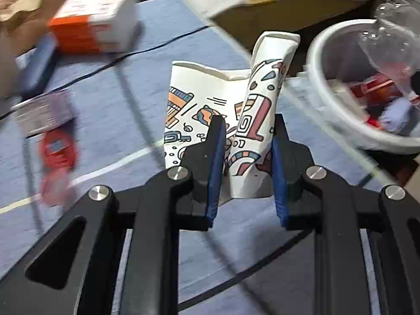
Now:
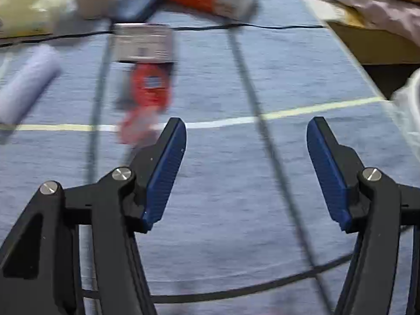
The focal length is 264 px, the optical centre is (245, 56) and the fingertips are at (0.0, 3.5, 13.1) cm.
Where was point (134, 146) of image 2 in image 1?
[64, 206]
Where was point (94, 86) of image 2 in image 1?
[23, 162]
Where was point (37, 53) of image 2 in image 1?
out of view
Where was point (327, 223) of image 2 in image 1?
[240, 229]
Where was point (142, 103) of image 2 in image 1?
[54, 167]
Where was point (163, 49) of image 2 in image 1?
[51, 116]
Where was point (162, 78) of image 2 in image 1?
[65, 138]
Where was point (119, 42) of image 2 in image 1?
[19, 122]
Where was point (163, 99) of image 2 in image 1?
[71, 157]
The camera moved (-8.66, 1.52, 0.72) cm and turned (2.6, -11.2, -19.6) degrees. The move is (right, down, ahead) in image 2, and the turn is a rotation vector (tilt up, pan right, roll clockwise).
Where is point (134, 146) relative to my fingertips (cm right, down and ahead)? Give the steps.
Match in image 1: (64, 206)
Lens distortion: too large to triangulate
Depth by eye ≈ 20.7 cm
Right of the camera ≈ -9.7 cm
Down from the camera ≈ 7.9 cm
Offset = (right, down, depth) - fingertips = (-9.7, 7.9, 20.7) - (0.0, 3.5, 13.1) = (-9.7, 4.4, 7.6) cm
Between the fingers? no
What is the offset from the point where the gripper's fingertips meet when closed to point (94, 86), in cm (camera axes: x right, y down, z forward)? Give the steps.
Match in image 1: (23, 162)
Lens distortion: too large to triangulate
Depth by eye ≈ 25.0 cm
Right of the camera ≈ -16.3 cm
Down from the camera ≈ 3.3 cm
Offset = (right, down, depth) - fingertips = (-16.3, 3.3, 25.0) - (0.0, 3.5, 13.1) = (-16.3, -0.2, 11.9) cm
Between the fingers? no
